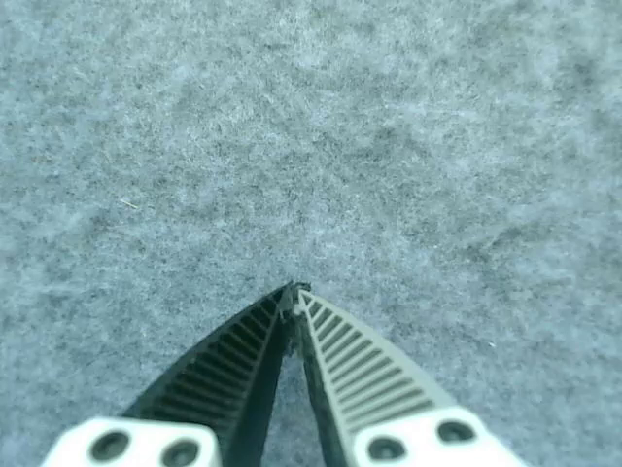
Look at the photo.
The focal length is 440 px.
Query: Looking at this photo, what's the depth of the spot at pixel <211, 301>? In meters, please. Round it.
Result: Approx. 0.14 m.
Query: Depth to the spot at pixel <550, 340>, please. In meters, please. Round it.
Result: Approx. 0.13 m.
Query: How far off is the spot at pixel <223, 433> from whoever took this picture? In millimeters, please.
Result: Approx. 78 mm.
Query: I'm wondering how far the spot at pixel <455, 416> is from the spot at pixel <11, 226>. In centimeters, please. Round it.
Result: Approx. 14 cm.
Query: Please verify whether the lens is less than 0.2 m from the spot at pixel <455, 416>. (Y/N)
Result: Y.
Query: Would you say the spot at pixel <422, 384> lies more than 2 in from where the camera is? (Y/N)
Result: Y.
